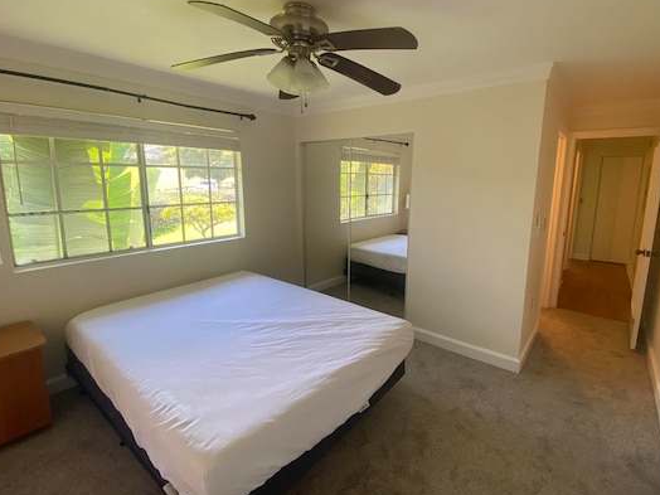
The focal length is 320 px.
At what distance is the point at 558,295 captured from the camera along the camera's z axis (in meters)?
4.16

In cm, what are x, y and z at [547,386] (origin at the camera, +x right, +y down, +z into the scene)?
(166, 105, 243)

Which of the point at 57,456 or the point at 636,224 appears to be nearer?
the point at 57,456

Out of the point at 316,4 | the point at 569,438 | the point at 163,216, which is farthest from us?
the point at 163,216

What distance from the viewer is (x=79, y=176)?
253cm

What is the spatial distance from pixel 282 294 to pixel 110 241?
145 centimetres

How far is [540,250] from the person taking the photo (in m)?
2.89

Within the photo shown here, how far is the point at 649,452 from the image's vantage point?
183 centimetres

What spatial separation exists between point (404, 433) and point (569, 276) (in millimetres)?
4549

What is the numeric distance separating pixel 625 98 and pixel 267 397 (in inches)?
159

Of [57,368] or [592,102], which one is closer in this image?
[57,368]

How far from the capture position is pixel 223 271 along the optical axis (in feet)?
11.4

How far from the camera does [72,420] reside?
7.54 feet

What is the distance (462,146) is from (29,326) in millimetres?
3383

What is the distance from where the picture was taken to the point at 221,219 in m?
3.43

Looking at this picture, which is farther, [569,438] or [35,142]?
[35,142]

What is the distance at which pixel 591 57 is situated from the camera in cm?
190

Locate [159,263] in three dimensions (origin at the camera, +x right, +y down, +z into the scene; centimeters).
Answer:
(-149, 13, 299)

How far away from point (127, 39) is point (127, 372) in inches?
76.0

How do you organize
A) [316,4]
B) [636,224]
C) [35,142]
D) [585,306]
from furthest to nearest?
[636,224] → [585,306] → [35,142] → [316,4]

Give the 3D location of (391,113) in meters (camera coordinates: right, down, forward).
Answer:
(0.60, -1.29, 2.99)

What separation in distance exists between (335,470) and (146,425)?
979 mm

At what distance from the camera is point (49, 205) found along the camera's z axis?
244 centimetres
